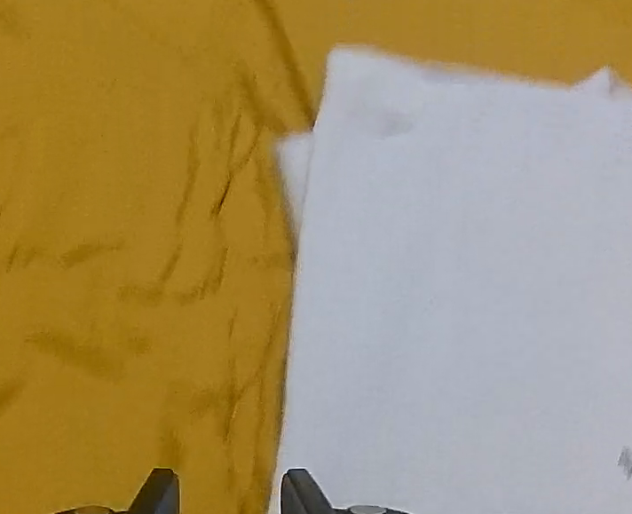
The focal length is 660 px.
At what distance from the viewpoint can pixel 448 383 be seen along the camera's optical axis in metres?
0.211

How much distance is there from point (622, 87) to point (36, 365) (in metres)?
0.344

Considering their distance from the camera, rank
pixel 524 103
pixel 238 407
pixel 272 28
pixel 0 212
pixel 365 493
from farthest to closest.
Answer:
pixel 272 28 > pixel 524 103 > pixel 0 212 > pixel 238 407 > pixel 365 493

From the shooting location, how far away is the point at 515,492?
0.183 metres

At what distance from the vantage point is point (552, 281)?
24.3cm

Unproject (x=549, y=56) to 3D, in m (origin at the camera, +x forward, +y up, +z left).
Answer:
(0.390, 0.129, -0.151)

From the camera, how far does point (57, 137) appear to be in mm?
306

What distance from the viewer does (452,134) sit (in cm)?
29.5

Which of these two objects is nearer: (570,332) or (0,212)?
(570,332)

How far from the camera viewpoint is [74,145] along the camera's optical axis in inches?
11.91

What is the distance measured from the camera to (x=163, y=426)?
0.213 metres

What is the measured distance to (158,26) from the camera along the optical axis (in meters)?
0.368

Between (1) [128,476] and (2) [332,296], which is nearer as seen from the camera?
(1) [128,476]

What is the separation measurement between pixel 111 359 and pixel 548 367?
0.156 meters

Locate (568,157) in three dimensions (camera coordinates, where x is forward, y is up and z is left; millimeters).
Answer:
(297, 49, -121)

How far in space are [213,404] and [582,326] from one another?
0.454 ft

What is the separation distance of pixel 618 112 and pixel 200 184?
0.226 m

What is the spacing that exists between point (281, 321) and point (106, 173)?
113 mm

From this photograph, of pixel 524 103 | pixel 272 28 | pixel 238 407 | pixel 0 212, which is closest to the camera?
pixel 238 407

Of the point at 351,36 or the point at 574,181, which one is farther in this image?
the point at 351,36

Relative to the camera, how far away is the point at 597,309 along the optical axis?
23.6 cm

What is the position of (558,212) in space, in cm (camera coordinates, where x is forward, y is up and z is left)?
(27.0, 2.1, -10.5)
